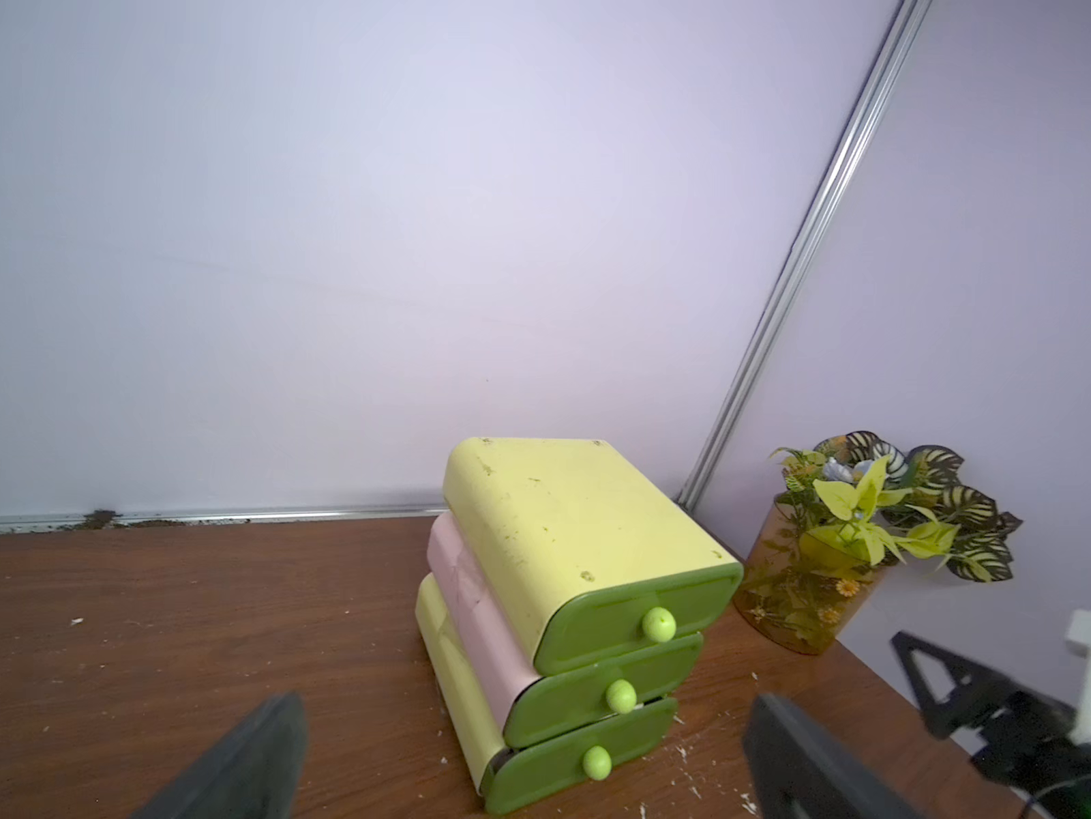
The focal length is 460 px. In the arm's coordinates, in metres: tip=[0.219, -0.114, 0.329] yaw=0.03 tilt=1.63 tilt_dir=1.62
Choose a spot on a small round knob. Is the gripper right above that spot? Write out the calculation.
Small round knob: at (658, 626)
Spot straight below the gripper: below the picture
Gap right in the picture ≈ 0.139 m
Gap up in the picture ≈ 0.188 m
Picture right, in the arm's axes = (cos(yaw), sin(yaw)) = (cos(0.03), sin(0.03)) = (1.000, 0.030)
Picture up, in the arm's axes = (-sin(yaw), cos(yaw)) = (-0.030, 1.000)
Move = gap right × picture right + gap up × picture up = 0.139 × (1.000, 0.030) + 0.188 × (-0.030, 1.000) = (0.133, 0.192) m
Target = tip + move = (0.219, -0.114) + (0.133, 0.192) = (0.352, 0.078) m
Length of the move = √(0.133² + 0.192²) = 0.234 m
Lined up (within 0.02 m)? 0.234 ≥ 0.02, so no
